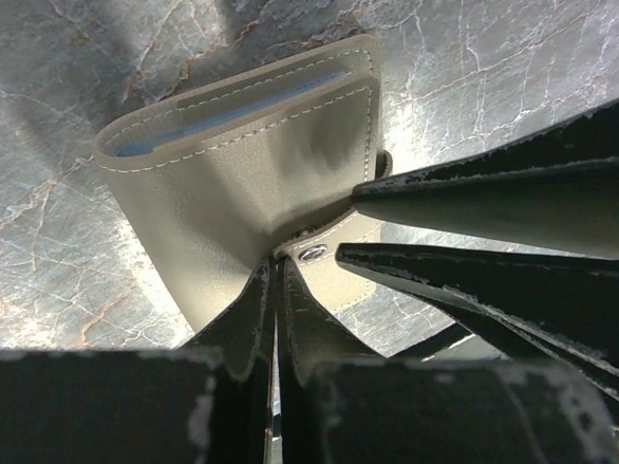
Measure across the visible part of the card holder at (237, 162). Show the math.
Physical size ≈ 7.2 cm
Edge pixels: (140, 241), (377, 162)
Size in pixels = √((377 - 140)² + (241 - 162)²) = 250 px
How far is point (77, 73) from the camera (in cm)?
10.4
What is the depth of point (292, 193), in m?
0.13
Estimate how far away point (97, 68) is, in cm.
10.5
